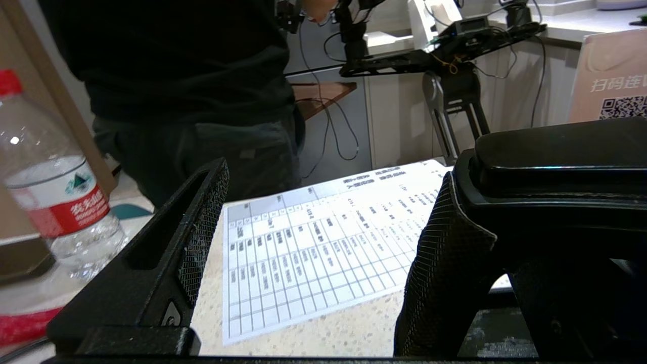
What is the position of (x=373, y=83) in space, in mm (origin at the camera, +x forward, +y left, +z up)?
(1526, -229, 481)

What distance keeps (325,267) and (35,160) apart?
28.2cm

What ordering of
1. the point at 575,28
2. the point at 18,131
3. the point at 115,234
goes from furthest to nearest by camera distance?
the point at 575,28 → the point at 115,234 → the point at 18,131

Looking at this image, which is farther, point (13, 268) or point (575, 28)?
point (575, 28)

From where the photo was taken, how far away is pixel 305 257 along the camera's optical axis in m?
0.334

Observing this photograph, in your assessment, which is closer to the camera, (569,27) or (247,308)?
(247,308)

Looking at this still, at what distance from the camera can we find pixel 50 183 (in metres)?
0.298

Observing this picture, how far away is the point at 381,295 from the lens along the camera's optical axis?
0.280 metres

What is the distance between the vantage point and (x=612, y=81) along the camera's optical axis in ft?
1.020

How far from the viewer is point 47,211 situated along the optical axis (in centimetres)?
30.3

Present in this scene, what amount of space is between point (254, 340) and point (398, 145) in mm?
1549

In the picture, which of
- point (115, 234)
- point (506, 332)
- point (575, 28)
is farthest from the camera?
point (575, 28)

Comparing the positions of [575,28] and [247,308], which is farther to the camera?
[575,28]

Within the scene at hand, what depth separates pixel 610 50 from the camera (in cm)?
29.7

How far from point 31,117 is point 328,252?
302mm

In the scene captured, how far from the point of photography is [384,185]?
432 mm

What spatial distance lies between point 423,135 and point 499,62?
49.6cm

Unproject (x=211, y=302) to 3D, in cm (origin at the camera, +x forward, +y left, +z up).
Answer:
(30.0, 10.4, -10.6)

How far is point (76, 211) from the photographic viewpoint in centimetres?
31.4

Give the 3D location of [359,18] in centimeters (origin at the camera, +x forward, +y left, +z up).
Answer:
(110.4, -11.7, 57.1)

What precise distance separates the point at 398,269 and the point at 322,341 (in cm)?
9.6

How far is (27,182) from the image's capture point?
292 millimetres

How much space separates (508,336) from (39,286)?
0.450 meters
